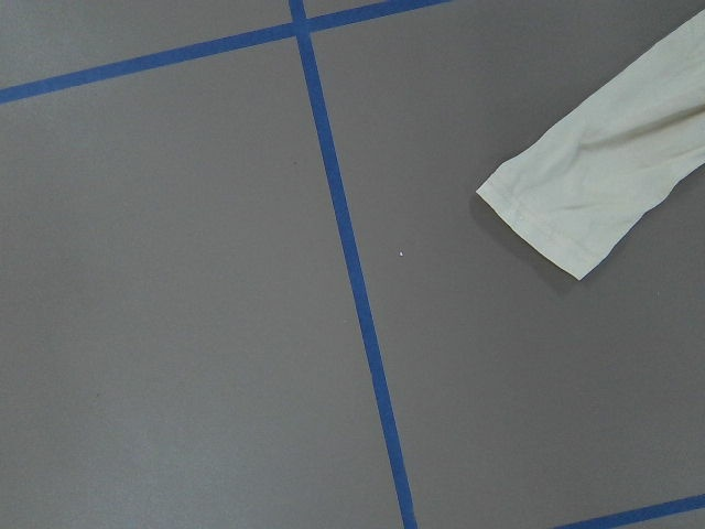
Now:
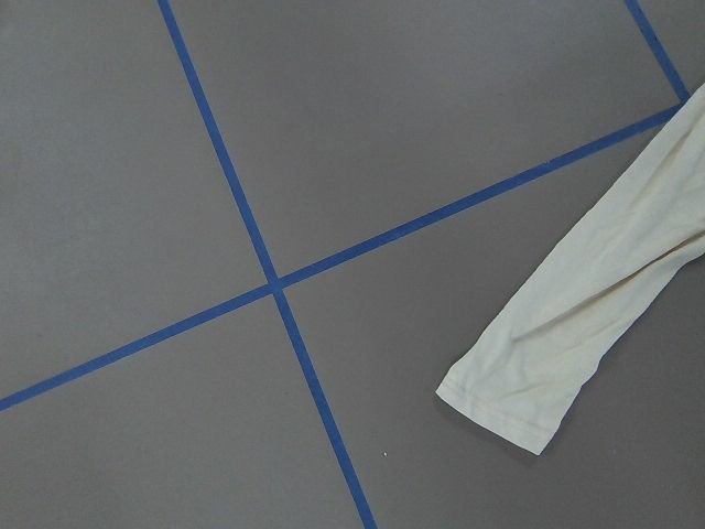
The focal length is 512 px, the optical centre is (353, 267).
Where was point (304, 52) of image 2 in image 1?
out of view
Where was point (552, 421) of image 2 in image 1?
[603, 246]
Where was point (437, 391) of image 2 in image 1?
[479, 190]
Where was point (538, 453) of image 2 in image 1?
[579, 278]
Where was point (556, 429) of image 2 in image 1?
[606, 255]
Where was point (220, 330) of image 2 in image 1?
[222, 69]
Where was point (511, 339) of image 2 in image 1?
[580, 144]
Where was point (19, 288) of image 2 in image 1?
out of view
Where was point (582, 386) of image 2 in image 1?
[644, 213]
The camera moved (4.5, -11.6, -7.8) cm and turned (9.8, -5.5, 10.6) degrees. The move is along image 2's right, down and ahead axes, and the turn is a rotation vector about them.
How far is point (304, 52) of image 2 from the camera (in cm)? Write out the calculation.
In image 1: out of view, so can't triangulate
Depth ≈ 49.1 cm
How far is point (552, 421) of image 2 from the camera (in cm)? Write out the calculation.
In image 1: (603, 246)
Lens distortion: small
Without the rotation = (603, 246) rotated by (-9.8, 5.5, -10.6) degrees = (666, 282)
Shift in y = 282 − 421 = -139 px
Pixels from centre = 282 − 267 = 15 px
Depth = (focal length × move down − pixels from centre × move ahead) ÷ shift = (512 × (-11.6) − 15 × (-7.8)) ÷ (-139) = (-5939.2 − (-117)) ÷ (-139) = -5822.2 ÷ (-139) = 41.9 cm
